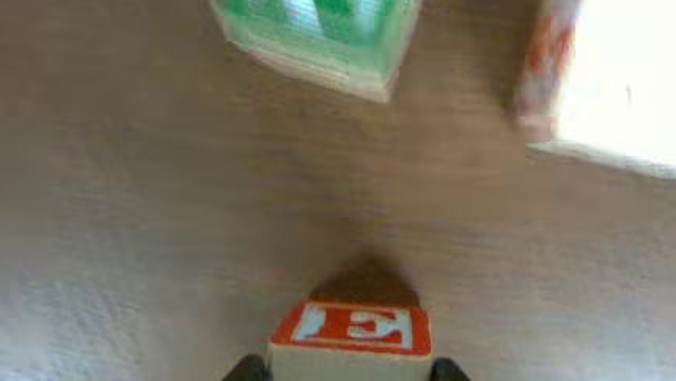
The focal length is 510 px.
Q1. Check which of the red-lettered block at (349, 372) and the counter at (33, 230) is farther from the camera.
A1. The counter.

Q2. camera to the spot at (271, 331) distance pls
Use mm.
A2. 122 mm.

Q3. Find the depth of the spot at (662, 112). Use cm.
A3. 8.4 cm.

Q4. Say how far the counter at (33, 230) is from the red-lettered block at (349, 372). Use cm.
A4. 8.9 cm.

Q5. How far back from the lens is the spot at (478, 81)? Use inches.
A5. 4.4 in.

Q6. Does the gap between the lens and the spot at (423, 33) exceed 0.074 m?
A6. Yes.

